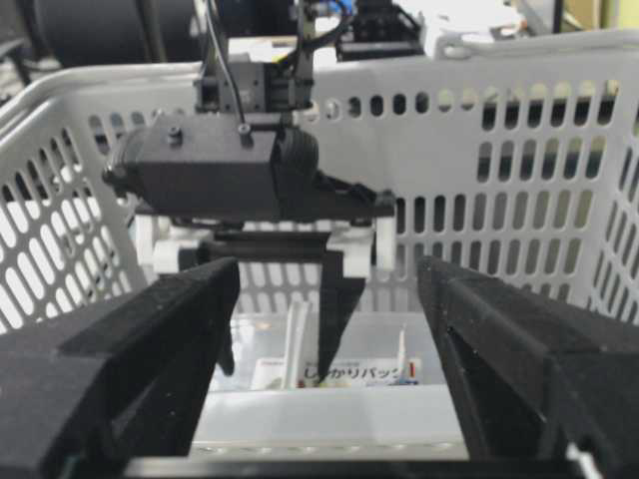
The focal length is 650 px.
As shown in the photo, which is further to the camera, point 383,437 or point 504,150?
point 504,150

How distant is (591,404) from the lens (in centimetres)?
7.7

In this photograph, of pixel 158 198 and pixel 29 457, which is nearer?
pixel 29 457

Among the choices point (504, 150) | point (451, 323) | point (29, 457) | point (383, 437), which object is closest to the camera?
point (29, 457)

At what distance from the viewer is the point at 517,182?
43.5cm

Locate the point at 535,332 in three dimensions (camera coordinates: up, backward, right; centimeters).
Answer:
(-1.2, -9.5, 3.2)

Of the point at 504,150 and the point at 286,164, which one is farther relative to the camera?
the point at 504,150

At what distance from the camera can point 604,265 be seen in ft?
1.461

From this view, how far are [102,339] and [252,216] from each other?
0.209m

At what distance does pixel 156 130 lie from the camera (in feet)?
0.988

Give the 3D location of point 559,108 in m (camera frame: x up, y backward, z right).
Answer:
(0.092, -0.426, 0.160)

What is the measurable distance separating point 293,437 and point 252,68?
0.174 m

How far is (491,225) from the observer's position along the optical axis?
1.492 ft

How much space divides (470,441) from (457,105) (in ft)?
1.036

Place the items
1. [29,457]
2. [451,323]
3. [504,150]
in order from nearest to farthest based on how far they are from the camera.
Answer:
[29,457]
[451,323]
[504,150]

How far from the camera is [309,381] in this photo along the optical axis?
1.353 feet

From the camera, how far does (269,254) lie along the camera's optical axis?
1.140 ft

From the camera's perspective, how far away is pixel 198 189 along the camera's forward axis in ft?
0.961

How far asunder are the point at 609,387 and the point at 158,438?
0.077m

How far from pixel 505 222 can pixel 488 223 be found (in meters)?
0.012

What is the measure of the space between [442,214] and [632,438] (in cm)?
41.4

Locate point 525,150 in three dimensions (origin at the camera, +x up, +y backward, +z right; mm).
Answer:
(69, -452, 146)

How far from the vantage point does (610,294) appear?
1.438 ft
